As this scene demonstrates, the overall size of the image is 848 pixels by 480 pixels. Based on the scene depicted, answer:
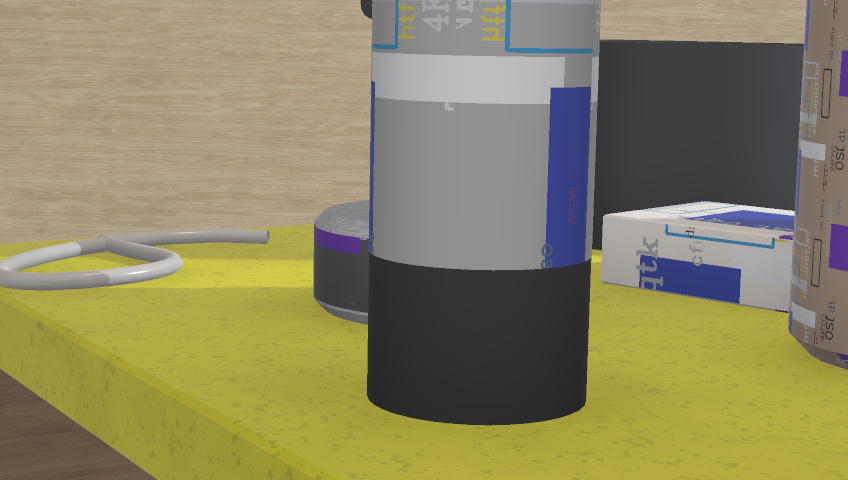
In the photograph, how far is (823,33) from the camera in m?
0.439

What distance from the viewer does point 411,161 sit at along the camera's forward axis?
370 mm

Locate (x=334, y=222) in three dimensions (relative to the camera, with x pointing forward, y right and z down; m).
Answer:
(0.502, -0.031, -0.006)

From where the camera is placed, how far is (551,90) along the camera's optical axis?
0.366m

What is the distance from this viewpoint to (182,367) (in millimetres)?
430

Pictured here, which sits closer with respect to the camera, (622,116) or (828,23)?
(828,23)

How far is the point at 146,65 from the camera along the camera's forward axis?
12.308ft

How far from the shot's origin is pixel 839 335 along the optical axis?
1.436ft

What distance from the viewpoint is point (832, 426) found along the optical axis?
0.379 meters

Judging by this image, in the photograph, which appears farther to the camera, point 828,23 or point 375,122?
point 828,23

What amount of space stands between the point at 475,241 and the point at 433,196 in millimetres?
15

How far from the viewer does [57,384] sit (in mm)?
487

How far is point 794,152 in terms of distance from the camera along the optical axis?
661 millimetres

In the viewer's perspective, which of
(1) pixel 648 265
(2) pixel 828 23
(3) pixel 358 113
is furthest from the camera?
(3) pixel 358 113

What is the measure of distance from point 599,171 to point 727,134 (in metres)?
0.060

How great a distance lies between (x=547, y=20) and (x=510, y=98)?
0.021m

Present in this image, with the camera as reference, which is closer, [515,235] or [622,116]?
[515,235]

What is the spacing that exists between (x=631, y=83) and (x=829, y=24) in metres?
0.222

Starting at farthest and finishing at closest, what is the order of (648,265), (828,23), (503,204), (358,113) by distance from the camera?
(358,113), (648,265), (828,23), (503,204)

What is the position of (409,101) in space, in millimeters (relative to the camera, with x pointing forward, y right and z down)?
(369, -4, -35)

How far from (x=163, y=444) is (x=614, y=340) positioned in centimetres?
15.3

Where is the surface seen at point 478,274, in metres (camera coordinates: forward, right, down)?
(0.368, 0.014, 0.009)

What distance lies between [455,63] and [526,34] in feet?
0.062
